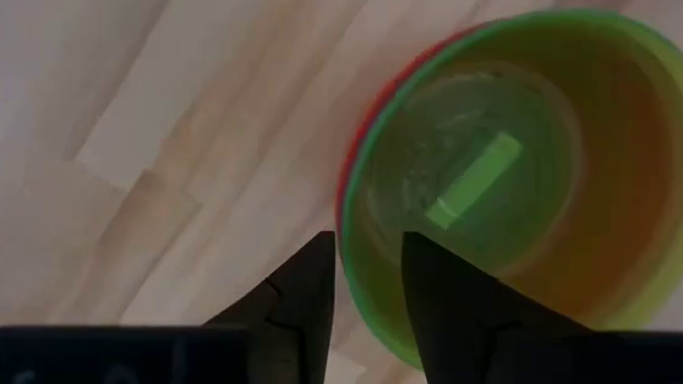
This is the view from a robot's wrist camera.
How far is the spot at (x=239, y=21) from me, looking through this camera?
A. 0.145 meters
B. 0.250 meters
A
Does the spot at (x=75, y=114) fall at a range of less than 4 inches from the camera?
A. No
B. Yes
A
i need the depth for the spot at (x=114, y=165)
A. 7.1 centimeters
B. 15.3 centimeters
B
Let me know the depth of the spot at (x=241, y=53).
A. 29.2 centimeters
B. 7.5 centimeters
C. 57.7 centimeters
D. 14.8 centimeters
D
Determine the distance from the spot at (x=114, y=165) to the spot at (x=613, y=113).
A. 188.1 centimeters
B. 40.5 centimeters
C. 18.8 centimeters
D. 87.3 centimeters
C
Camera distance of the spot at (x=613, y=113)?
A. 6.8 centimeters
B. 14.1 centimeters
B
